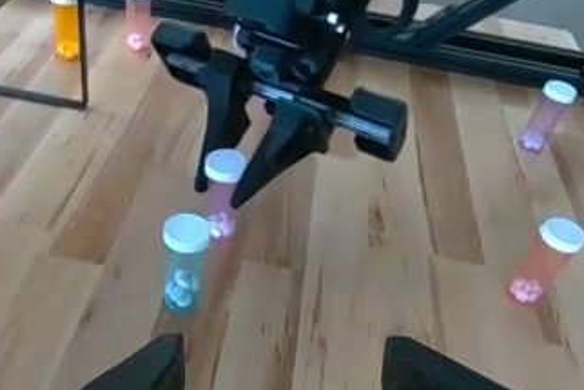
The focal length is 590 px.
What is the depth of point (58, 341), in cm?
34.4
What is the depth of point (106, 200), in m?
0.433
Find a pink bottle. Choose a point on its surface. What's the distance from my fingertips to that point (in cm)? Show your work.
Where the fingertips would meet: at (295, 365), depth ≈ 11.0 cm
Pink bottle: at (557, 97), depth ≈ 51.1 cm
Forward = object depth - fingertip depth = 51.1 - 11.0 = 40.1 cm
Right of the fingertips ≈ 26.7 cm
Down from the fingertips ≈ -16.4 cm
Distance = √(forward² + right² + down²) = √(40.1² + 26.7² + (-16.4)²) = 50.9 cm
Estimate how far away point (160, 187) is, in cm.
45.0
